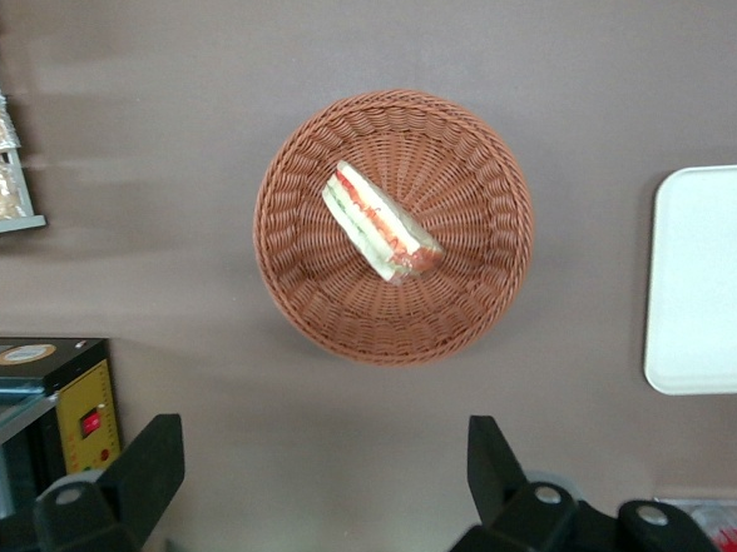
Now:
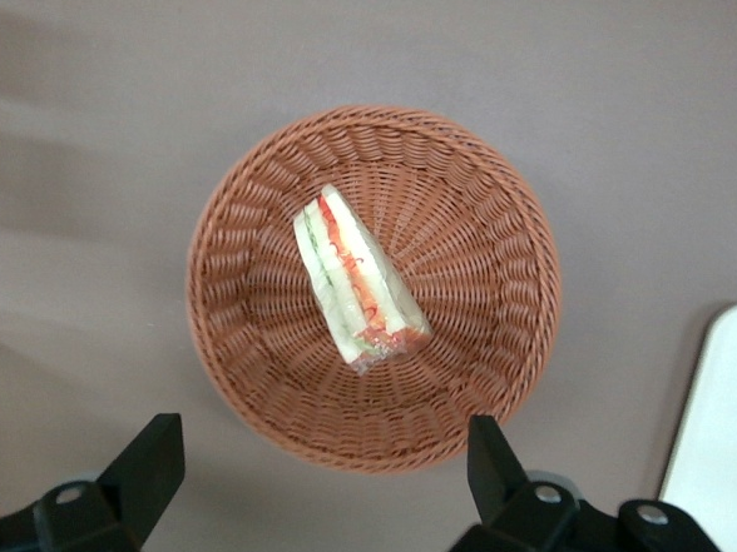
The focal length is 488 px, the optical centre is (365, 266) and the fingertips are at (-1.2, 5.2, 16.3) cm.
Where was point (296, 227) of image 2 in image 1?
[325, 197]
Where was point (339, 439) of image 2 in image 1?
[395, 345]
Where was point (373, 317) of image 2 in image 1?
[397, 245]
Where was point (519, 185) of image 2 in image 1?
[480, 126]
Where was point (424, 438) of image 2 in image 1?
[456, 328]
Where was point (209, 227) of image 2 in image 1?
[263, 214]
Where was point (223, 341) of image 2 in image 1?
[293, 294]
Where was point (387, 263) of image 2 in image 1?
[398, 207]
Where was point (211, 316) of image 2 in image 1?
[280, 278]
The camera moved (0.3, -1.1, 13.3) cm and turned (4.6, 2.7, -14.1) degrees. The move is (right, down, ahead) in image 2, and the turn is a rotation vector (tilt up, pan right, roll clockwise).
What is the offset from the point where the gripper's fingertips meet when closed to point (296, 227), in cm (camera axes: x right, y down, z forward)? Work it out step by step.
Match in image 1: (325, 197)
Lens distortion: small, but there's too little parallax to triangulate reliably
Depth by eye: about 39.4 cm
Right of the camera = (x - centre x) * depth / focal length = (296 - 365) * 39.4 / 488 = -5.6 cm
Down from the camera = (y - centre y) * depth / focal length = (227 - 266) * 39.4 / 488 = -3.1 cm
Offset = (right, down, depth) - fingertips = (-5.6, -3.1, 39.4) - (-1.2, 5.2, 16.3) = (-4.4, -8.3, 23.1) cm
If I closed now, would that point be between the fingertips? no
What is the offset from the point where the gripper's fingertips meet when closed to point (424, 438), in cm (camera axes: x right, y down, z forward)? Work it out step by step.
Match in image 1: (456, 328)
Lens distortion: small
Without the rotation = (456, 328) rotated by (-4.6, -2.7, 14.1) degrees = (411, 385)
Shift in y = 385 - 438 = -53 px
Pixels from centre = 385 - 266 = 119 px
Depth = (focal length * move down - pixels from centre * move ahead) / shift = (488 * (-1.1) - 119 * 13.3) / (-53) = (-536.8 - 1582.7) / (-53) = -2119.5 / (-53) = 40.0 cm
Right of the camera = (x - centre x) * depth / focal length = (424 - 365) * 40.0 / 488 = 4.8 cm
Down from the camera = (y - centre y) * depth / focal length = (438 - 266) * 40.0 / 488 = 14.1 cm
Offset = (right, down, depth) - fingertips = (4.8, 14.1, 40.0) - (-1.2, 5.2, 16.3) = (6.0, 8.9, 23.7) cm
If I closed now, would that point be between the fingertips? no
